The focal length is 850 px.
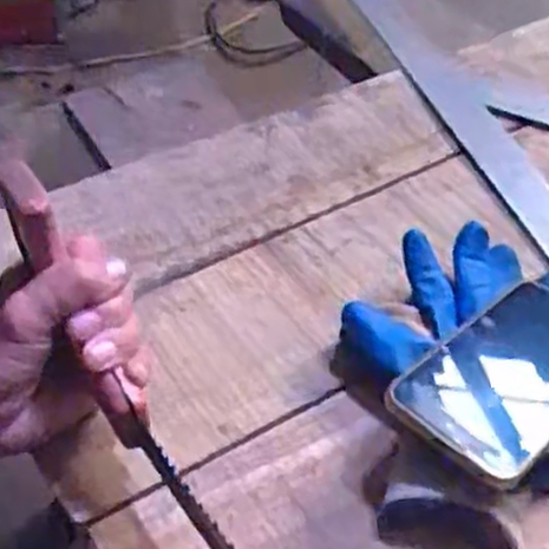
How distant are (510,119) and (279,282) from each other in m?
0.259

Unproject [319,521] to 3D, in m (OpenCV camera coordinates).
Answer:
(0.023, 0.127, 0.446)

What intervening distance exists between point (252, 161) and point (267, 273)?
11.6cm

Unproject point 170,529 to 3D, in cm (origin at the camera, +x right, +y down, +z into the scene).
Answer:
(-5.3, 13.0, 43.5)

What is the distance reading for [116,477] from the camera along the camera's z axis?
0.449 metres

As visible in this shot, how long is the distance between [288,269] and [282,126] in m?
0.151

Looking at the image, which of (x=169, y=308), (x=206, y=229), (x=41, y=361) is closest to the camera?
(x=41, y=361)

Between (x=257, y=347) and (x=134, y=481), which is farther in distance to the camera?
(x=257, y=347)

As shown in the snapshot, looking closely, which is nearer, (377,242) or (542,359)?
(542,359)

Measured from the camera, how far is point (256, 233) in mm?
593

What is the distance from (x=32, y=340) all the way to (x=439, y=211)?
0.313 metres

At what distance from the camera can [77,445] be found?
451 millimetres

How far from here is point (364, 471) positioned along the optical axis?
18.42 inches

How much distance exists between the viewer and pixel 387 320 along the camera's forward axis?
1.619ft

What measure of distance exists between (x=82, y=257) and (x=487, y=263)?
264mm

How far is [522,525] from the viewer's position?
0.446 metres

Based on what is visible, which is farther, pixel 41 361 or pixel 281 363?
pixel 281 363

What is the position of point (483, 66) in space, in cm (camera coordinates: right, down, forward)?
(18.2, -18.2, 75.3)

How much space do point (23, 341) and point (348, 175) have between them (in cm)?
30.5

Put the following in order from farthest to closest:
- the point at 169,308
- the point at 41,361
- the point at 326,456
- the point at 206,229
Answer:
the point at 206,229, the point at 169,308, the point at 326,456, the point at 41,361

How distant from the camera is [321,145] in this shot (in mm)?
661

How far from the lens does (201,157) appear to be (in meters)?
0.649

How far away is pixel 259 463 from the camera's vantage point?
46.7 cm
